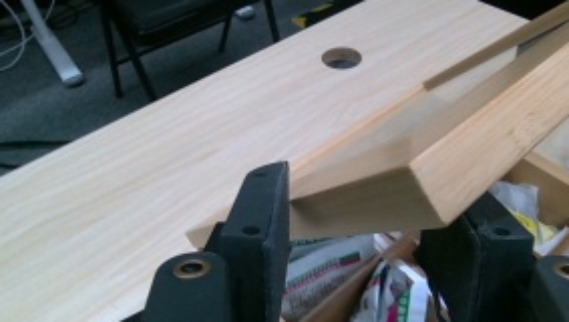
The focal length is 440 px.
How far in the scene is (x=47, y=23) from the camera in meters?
1.958

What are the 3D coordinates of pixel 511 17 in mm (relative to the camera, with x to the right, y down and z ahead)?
(314, -199, 583)

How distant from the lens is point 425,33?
1.870 feet

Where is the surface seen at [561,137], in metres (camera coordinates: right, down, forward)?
(0.277, -0.023, 0.413)

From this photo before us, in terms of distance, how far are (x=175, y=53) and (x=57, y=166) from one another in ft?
4.534

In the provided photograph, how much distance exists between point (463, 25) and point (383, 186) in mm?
579

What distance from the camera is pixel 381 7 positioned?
62.7 centimetres

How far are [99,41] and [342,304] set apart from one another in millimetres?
1884

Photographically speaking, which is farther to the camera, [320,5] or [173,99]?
[320,5]

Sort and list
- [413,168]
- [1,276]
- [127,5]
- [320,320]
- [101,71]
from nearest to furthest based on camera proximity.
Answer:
1. [413,168]
2. [320,320]
3. [1,276]
4. [127,5]
5. [101,71]

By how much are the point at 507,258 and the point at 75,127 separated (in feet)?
5.215

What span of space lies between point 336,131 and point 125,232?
8.65 inches

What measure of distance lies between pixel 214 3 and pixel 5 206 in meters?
0.887

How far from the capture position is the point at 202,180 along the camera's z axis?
416 mm

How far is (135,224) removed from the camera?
0.385m

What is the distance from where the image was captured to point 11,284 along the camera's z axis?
352mm

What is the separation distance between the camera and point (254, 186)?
0.094 meters

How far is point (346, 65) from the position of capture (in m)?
0.534

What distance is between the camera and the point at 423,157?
2.80 inches

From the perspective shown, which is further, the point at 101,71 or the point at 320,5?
the point at 320,5

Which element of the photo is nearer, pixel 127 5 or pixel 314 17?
pixel 127 5

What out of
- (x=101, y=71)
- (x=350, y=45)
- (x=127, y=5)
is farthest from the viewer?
(x=101, y=71)

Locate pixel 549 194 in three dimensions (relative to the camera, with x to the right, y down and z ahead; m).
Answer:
(0.190, 0.024, 0.295)
